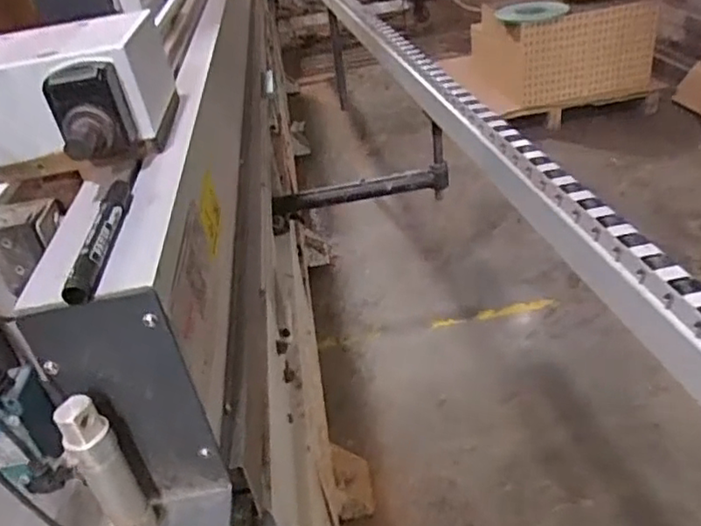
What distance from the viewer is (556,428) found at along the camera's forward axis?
172.7 cm

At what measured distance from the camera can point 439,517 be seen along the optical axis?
59.27 inches

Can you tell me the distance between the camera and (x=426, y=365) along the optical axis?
2.145 meters

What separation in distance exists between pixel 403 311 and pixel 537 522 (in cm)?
98.7

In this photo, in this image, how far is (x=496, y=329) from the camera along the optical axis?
2.137m

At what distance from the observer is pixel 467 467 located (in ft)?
5.450

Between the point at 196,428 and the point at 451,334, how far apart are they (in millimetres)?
1822

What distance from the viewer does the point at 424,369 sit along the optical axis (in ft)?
7.020

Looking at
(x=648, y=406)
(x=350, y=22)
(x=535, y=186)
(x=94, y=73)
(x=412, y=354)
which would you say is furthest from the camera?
(x=350, y=22)

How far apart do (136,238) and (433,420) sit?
67.82 inches

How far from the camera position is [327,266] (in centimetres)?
260.5

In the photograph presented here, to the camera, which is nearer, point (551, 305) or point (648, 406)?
point (648, 406)

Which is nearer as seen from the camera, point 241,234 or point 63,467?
point 63,467

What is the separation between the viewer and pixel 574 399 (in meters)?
1.815

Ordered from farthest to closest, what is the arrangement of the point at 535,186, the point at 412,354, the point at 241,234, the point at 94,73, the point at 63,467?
the point at 412,354 → the point at 535,186 → the point at 241,234 → the point at 94,73 → the point at 63,467

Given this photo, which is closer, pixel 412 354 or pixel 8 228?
pixel 8 228

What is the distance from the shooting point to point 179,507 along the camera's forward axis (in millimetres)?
433

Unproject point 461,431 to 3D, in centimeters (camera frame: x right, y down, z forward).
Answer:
(31.8, 48.4, 179.2)

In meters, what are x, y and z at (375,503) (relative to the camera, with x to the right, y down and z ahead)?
(0.061, 0.590, 1.529)

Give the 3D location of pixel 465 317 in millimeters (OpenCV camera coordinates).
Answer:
(409, 194, 2216)

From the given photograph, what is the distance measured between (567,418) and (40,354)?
1653mm

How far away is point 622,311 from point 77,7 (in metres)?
1.083

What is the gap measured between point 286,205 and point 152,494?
1.200m
